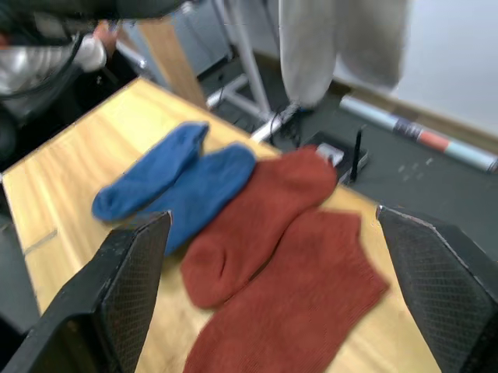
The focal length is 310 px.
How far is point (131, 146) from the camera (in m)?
0.48
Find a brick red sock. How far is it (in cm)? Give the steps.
Position in the image: (288, 324)
Edges: (254, 280), (337, 350)
Apparent span = √((337 − 254)² + (350 − 280)²) = 109 px
Actual span ≈ 7.8 cm
Distance = focal length × actual span ÷ apparent span = 310 × 7.8 ÷ 109 = 22.2 cm
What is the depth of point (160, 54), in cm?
60.1
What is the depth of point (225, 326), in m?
0.23
